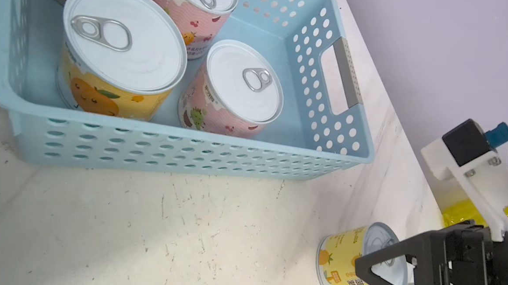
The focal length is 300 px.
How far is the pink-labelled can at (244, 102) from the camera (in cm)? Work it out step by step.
True size ≈ 7.0 cm
Edges: (197, 74), (273, 120)
Size in pixels = √((273 - 197)² + (120 - 74)²) = 89 px
Distance = focal length × true size / size in pixels = 300 × 7.0 / 89 = 23.6 cm
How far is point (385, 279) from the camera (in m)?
0.263
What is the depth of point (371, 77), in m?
0.562
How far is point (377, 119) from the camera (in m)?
0.525
